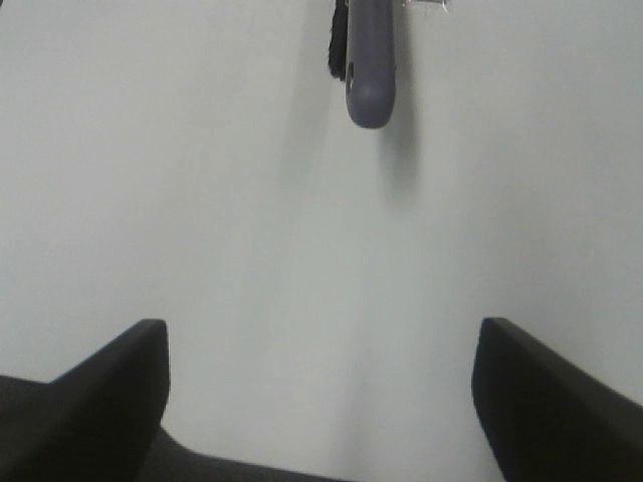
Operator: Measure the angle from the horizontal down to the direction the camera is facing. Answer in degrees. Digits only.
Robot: 68
